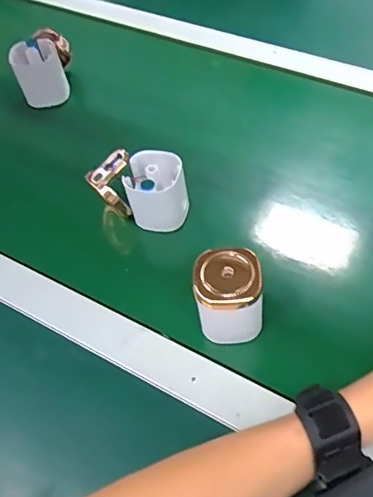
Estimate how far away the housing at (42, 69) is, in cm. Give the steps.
Endpoints: (26, 41), (52, 107)
Physical span ≈ 9.0 cm
Span in pixels = √((52 - 26)² + (107 - 41)²) = 71 px
Focal length ≈ 500 px
Distance from the camera = focal length · physical span / span in pixels = 500 · 9.0 / 71 = 63.4 cm
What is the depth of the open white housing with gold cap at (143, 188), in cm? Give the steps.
Endpoints: (85, 180), (185, 180)
Physical span ≈ 10.3 cm
Span in pixels = 185 - 85 = 100 px
Distance from the camera = focal length · physical span / span in pixels = 500 · 10.3 / 100 = 51.5 cm
